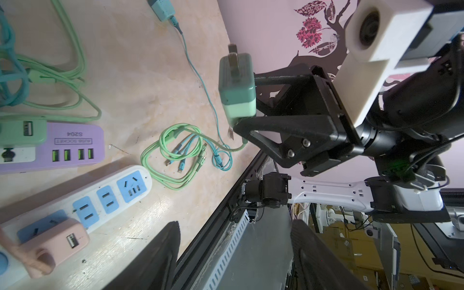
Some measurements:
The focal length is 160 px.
- Using camera axes x right, y down, z forward, what displacement in centimeters would take the gripper's fingertips to the purple USB strip?
= [-19.8, -4.4, 10.7]
- In centimeters, how far is the blue sockets from the fingertips along x, y and z, given camera axes x right, y down, z forward? Positive values mean it lies in that axis's positive direction from the fingertips.
= [-15.6, 1.7, 15.2]
